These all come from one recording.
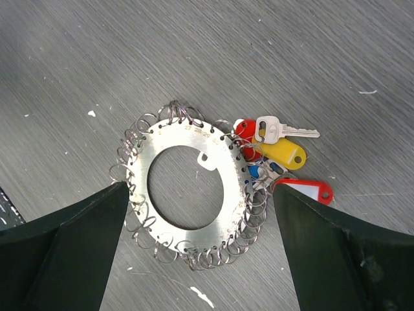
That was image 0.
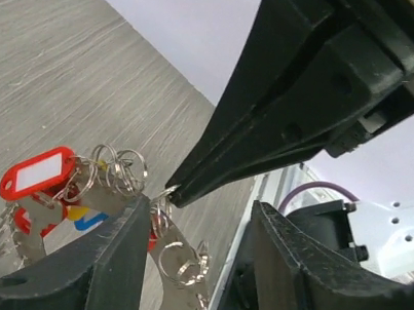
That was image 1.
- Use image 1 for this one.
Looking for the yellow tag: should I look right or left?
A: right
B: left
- B: left
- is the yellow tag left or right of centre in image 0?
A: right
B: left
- A: right
